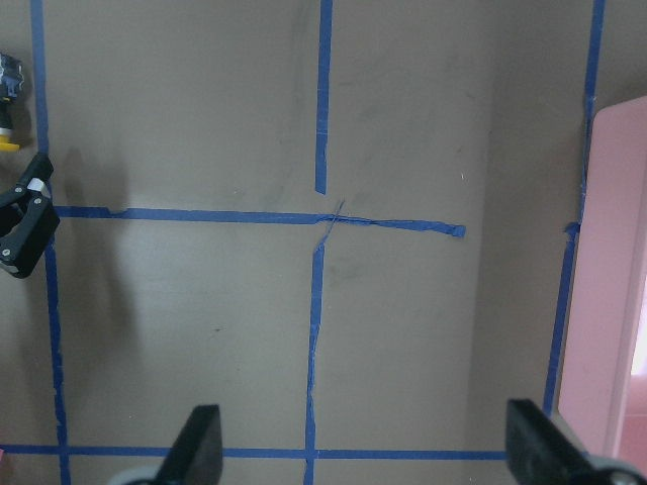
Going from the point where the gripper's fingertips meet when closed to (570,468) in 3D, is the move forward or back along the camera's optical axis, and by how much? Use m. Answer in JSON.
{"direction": "back", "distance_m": 0.051}

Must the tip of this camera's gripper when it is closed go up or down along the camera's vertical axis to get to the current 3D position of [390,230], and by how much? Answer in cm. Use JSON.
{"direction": "up", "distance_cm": 6.8}

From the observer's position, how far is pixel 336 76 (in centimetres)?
40.8

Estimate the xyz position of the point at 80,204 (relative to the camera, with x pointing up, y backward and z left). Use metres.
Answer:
(0.034, -0.421, 0.220)

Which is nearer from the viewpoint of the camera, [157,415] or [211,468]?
[211,468]

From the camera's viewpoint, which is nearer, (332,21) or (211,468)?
(211,468)

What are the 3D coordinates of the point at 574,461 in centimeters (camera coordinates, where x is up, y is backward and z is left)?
(-5.2, -11.0, -5.9)

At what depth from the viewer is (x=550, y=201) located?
43.5 cm

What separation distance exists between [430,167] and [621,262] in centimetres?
17.2

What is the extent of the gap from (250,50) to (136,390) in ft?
1.099

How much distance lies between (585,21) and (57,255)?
0.515 metres

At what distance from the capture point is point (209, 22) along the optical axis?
0.397 metres

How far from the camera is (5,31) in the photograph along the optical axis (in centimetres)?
39.3

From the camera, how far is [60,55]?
0.398 m

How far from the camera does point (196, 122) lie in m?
0.412

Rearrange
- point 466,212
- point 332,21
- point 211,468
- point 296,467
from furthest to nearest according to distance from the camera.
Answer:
point 296,467
point 466,212
point 332,21
point 211,468

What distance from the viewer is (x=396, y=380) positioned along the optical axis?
0.462 m

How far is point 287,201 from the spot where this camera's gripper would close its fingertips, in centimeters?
28.7

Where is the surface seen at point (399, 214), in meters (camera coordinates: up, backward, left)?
(0.026, -0.432, -0.068)

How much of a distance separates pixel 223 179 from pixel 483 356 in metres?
0.300

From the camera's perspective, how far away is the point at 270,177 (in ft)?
1.386

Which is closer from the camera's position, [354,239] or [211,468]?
[211,468]

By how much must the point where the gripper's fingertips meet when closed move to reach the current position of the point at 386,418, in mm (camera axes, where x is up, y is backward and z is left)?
(-118, -309, -49)

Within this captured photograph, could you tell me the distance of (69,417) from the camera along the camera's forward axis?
459 mm

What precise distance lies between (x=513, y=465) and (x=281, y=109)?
341 mm

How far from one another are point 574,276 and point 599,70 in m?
0.188

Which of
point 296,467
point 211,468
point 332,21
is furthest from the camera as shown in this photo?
point 296,467
